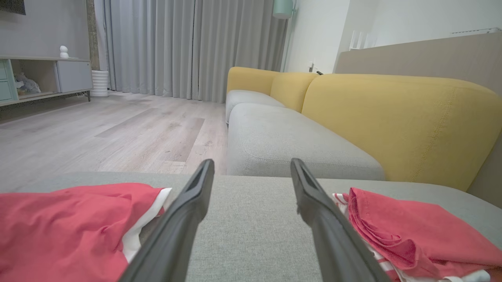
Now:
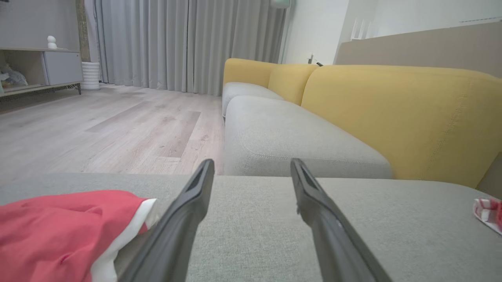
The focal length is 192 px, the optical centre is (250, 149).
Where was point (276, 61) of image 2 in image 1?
[278, 69]
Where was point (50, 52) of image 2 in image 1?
[62, 61]
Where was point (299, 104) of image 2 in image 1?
[300, 111]
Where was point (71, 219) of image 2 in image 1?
[107, 201]
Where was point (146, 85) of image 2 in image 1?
[153, 93]
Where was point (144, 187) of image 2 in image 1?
[157, 183]
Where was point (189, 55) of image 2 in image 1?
[194, 63]
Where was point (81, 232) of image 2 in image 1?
[115, 211]
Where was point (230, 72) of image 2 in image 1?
[233, 80]
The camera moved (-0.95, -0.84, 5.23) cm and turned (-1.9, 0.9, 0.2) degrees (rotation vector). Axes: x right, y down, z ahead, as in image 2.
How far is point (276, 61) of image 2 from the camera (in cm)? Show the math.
Same point in image 1: (278, 69)
Lens distortion: small
Without the rotation = (278, 69) rotated by (1.9, -0.9, -0.2) degrees = (275, 62)
Shift in x = 275 - 276 = -1 px, too small to triangulate
Depth by eye ≈ 341.4 cm
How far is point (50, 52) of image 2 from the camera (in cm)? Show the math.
Same point in image 1: (62, 61)
Lens distortion: too large to triangulate
Depth by eye ≈ 170.3 cm
